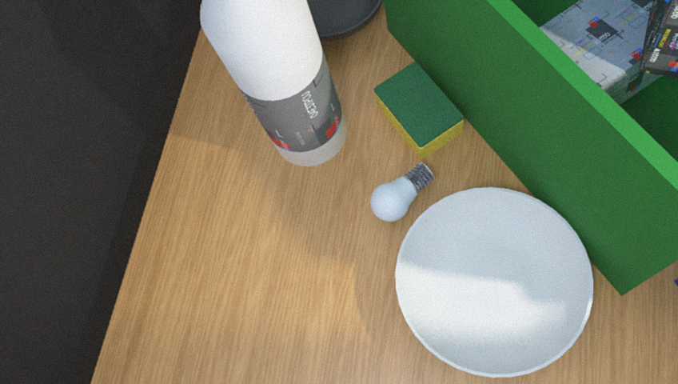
Give me the depth of the bulb located at 400,193. Use metres. Format: JSON
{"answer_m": 0.609}
Can you measure the bowl located at 494,282 to the bulb located at 400,193 (metres)? Format: JSON
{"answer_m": 0.131}
Work out how far the sponge located at 419,110 is from the camera's viewpoint. Use metres. Format: JSON
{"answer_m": 0.637}
Compute the depth of the bowl located at 494,282 in camera coordinates. Use metres. Format: JSON
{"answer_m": 0.595}
If I'm looking through this camera, how far away is the surface at 673,142 (metres)? Format: JSON
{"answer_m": 0.616}
Could you work out the distance between the sponge located at 419,110 and the surface at 306,324 (metres)? Format: JSON
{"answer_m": 0.258}
How far is the surface at 574,107 located from the surface at 673,142 (metres)? Format: JSON
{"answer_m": 0.250}
